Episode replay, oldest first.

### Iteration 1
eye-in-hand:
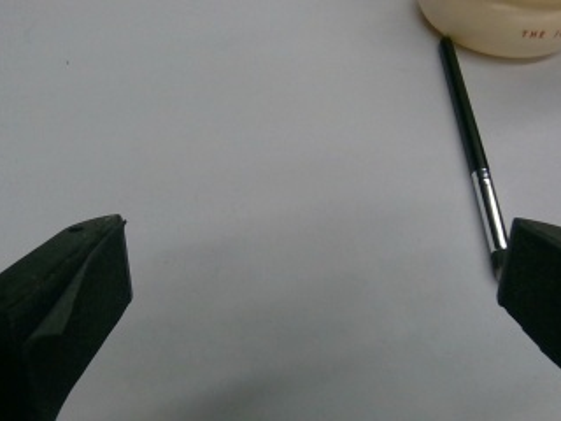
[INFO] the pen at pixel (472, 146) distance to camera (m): 0.18

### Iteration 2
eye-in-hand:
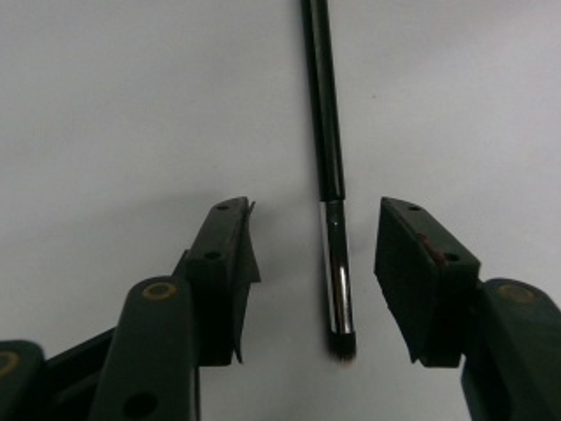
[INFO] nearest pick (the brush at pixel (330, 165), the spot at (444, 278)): spot at (444, 278)

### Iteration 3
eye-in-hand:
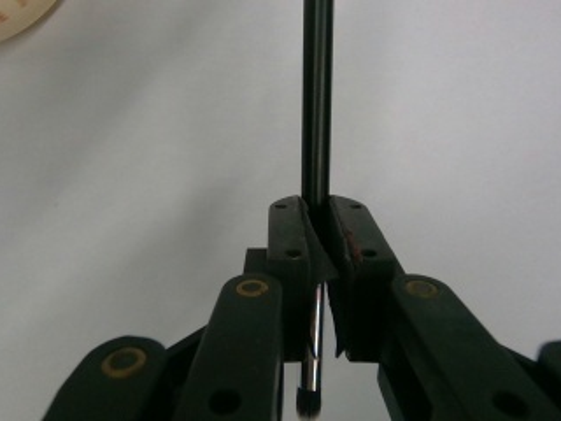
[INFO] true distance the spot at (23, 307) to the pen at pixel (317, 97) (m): 0.13
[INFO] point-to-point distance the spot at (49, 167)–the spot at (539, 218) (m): 0.20
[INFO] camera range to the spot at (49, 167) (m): 0.14
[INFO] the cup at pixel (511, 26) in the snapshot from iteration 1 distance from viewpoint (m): 0.20

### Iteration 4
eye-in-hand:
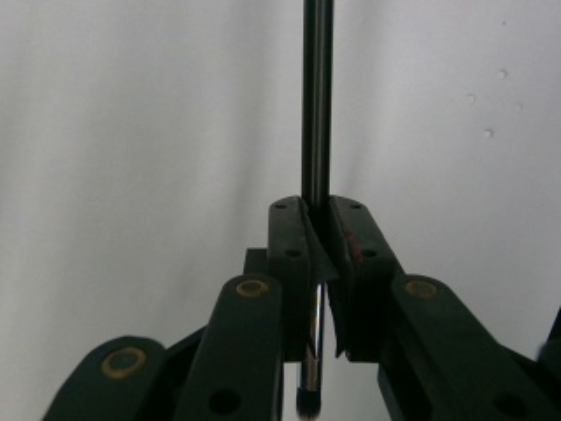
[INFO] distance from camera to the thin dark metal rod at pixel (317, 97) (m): 0.09
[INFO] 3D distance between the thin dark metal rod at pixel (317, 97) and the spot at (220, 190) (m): 0.07
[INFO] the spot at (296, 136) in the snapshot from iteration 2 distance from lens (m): 0.11
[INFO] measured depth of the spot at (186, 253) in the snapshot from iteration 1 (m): 0.15
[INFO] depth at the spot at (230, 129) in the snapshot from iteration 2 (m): 0.11
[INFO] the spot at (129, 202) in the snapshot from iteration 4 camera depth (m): 0.15
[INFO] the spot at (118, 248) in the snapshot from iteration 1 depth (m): 0.08
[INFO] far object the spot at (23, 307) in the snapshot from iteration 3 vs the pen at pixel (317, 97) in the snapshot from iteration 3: spot at (23, 307) in the snapshot from iteration 3
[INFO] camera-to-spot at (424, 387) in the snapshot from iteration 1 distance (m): 0.13
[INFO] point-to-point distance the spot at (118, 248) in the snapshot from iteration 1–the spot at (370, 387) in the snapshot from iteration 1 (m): 0.10
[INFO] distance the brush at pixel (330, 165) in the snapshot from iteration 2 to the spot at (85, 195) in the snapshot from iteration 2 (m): 0.07
